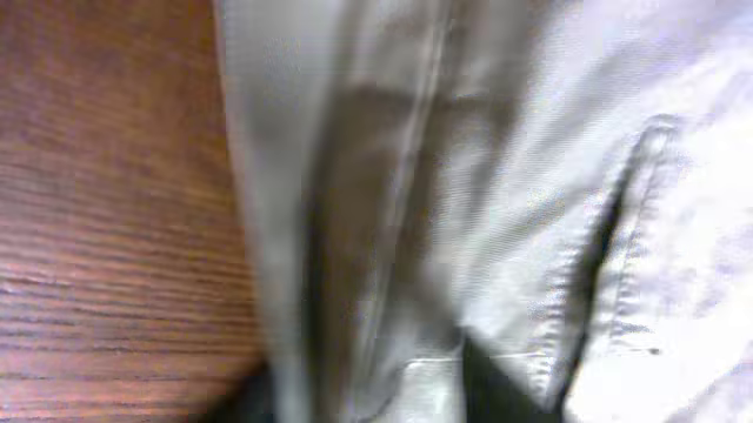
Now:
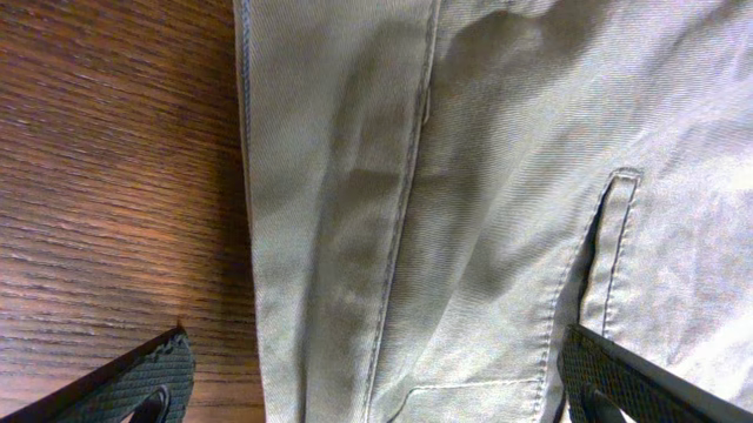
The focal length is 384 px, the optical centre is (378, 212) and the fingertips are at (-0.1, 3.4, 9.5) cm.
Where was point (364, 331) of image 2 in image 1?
[367, 296]
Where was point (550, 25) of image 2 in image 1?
out of view
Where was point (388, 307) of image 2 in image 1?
[397, 266]
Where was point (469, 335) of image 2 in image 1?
[477, 302]
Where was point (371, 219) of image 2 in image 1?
[379, 152]
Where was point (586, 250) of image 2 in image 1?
[608, 211]
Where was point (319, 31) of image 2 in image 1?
out of view
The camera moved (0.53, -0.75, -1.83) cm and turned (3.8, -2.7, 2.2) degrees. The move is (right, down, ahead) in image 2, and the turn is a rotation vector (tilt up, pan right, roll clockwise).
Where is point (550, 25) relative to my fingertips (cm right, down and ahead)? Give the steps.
Match in image 1: out of view, so can't triangulate
Estimated depth ≈ 10.7 cm
Right of the camera = (x − centre x) × depth / focal length = (550 − 378) × 10.7 / 384 = 4.8 cm
Down from the camera = (y − centre y) × depth / focal length = (25 − 212) × 10.7 / 384 = -5.2 cm
Offset = (right, down, depth) − fingertips = (4.8, -5.2, 10.7) − (-0.1, 3.4, 9.5) = (4.9, -8.6, 1.2) cm
Between the fingers? no
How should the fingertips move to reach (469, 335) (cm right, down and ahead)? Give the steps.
Match in image 1: (477, 302)
Lens distortion: small
With the camera's turn undone = (477, 302) rotated by (-3.8, 2.7, -2.2) degrees = (503, 326)
Disparity in x = 503 − 469 = 34 px
Pixels from centre = 503 − 378 = 125 px
Depth = (focal length × move right − pixels from centre × move ahead) / disparity = (384 × 0.53 − 125 × (-1.83)) / 34 = (203.52 − (-228.75)) / 34 = 432.27 / 34 = 12.7 cm
Right of the camera = (x − centre x) × depth / focal length = (469 − 378) × 12.7 / 384 = 3.0 cm
Down from the camera = (y − centre y) × depth / focal length = (335 − 212) × 12.7 / 384 = 4.1 cm
Offset = (right, down, depth) − fingertips = (3.0, 4.1, 12.7) − (-0.1, 3.4, 9.5) = (3.1, 0.7, 3.2) cm
Between the fingers? no
